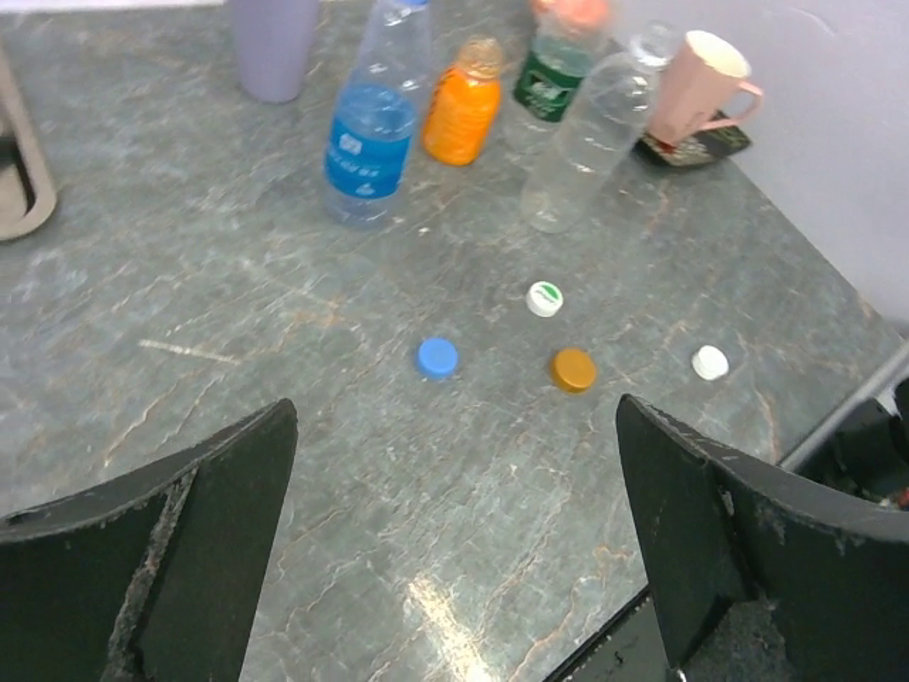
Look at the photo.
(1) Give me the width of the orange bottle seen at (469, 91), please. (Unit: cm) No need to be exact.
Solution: 6 centimeters
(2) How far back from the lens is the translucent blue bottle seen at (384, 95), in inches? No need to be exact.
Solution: 16 inches
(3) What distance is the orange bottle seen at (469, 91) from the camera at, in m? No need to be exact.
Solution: 0.51 meters
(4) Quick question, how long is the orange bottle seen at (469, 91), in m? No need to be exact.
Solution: 0.12 meters
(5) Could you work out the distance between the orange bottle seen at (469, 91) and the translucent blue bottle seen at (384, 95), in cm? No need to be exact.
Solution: 14 centimeters
